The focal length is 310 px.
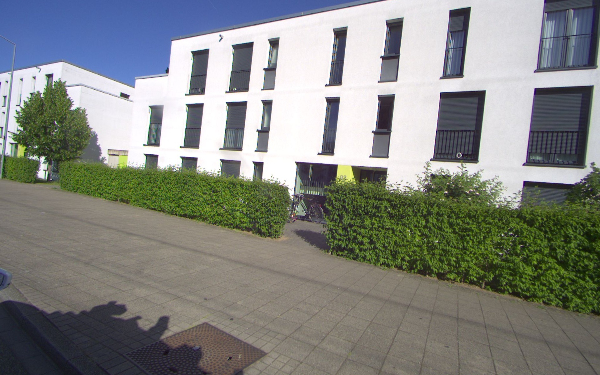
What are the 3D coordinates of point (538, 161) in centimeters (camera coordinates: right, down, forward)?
(755, -106, 980)

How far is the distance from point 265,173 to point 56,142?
1461 centimetres

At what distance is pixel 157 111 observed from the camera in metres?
18.7

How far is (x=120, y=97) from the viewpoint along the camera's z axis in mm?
28074

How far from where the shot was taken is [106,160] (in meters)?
24.6

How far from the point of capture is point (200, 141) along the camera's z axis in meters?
16.6

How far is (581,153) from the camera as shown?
367 inches

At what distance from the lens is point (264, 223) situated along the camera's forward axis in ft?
27.5

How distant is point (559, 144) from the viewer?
31.3 feet

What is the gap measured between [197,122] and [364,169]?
968 centimetres

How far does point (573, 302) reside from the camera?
4.88 meters

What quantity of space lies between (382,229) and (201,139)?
12.8 meters

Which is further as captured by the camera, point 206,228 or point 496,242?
point 206,228

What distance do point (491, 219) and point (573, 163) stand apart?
6402 millimetres

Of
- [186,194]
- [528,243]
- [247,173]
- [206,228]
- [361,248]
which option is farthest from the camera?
[247,173]

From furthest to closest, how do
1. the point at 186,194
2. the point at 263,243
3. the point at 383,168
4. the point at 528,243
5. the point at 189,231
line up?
1. the point at 383,168
2. the point at 186,194
3. the point at 189,231
4. the point at 263,243
5. the point at 528,243

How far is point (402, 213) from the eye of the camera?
619 centimetres

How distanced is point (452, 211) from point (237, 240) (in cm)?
476

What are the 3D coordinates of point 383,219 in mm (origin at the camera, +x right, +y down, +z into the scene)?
(1721, 469, 6463)

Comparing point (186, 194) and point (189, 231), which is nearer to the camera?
point (189, 231)

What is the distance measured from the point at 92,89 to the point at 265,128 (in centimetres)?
1689

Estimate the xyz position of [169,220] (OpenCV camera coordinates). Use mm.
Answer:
(-3993, 723, 9332)

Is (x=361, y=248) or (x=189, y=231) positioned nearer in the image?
(x=361, y=248)
